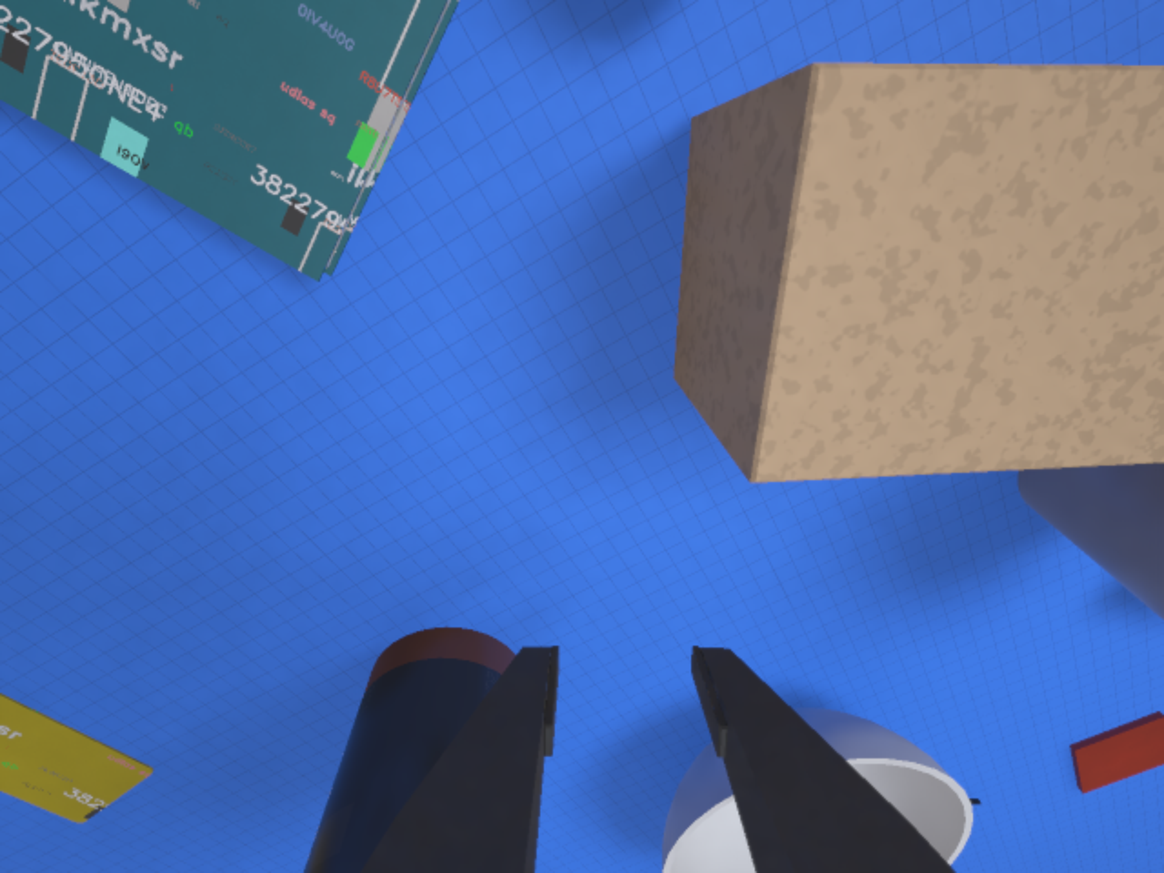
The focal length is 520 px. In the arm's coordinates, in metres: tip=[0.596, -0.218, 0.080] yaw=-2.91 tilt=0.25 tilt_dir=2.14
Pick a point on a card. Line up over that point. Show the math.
Card: at (60, 764)
Going straight down, the gripper lands at: (596, 506)
Gap right in the picture ≈ -0.223 m
Gap up in the picture ≈ -0.116 m
Picture right, in the arm's axes = (cos(yaw), sin(yaw)) = (cos(-2.91), sin(-2.91)) = (-0.973, -0.230)
Picture up, in the arm's axes = (-sin(yaw), cos(yaw)) = (0.230, -0.973)
Move = gap right · picture right + gap up · picture up = -0.223 · (-0.973, -0.230) + (-0.116) · (0.230, -0.973) = (0.190, 0.164) m
New position = tip + move = (0.596, -0.218) + (0.190, 0.164) = (0.786, -0.054) m
Distance to move = √(0.190² + 0.164²) = 0.251 m
Lined up to begin with (within 0.02 m)? 0.251 ≥ 0.02, so no
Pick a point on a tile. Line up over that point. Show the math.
Tile: at (1119, 752)
Going straight down, the gripper lands at: (596, 506)
Gap right in the picture ≈ 0.278 m
Gap up in the picture ≈ -0.163 m
Picture right, in the arm's axes = (cos(yaw), sin(yaw)) = (cos(-2.91), sin(-2.91)) = (-0.973, -0.230)
Picture up, in the arm's axes = (-sin(yaw), cos(yaw)) = (0.230, -0.973)
Move = gap right · picture right + gap up · picture up = 0.278 · (-0.973, -0.230) + (-0.163) · (0.230, -0.973) = (-0.308, 0.095) m
New position = tip + move = (0.596, -0.218) + (-0.308, 0.095) = (0.288, -0.123) m
Distance to move = √((-0.308)² + 0.095²) = 0.322 m
Lined up to begin with (within 0.02 m)? 0.322 ≥ 0.02, so no
